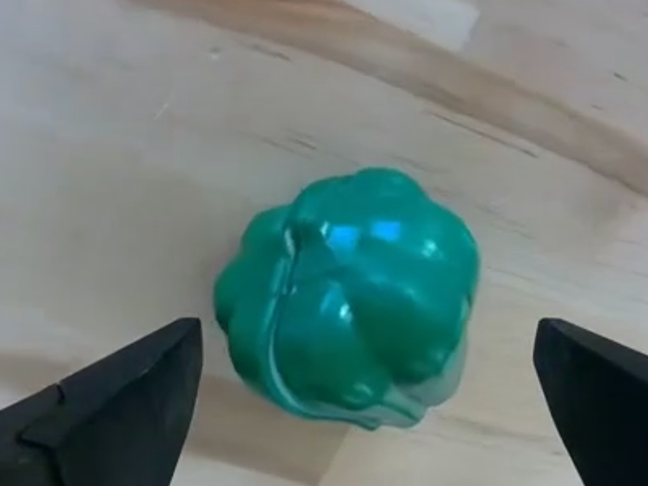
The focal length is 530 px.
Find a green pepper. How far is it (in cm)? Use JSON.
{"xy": [349, 297], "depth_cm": 8.7}
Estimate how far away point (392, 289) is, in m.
0.087
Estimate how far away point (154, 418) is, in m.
0.083
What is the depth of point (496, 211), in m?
0.121
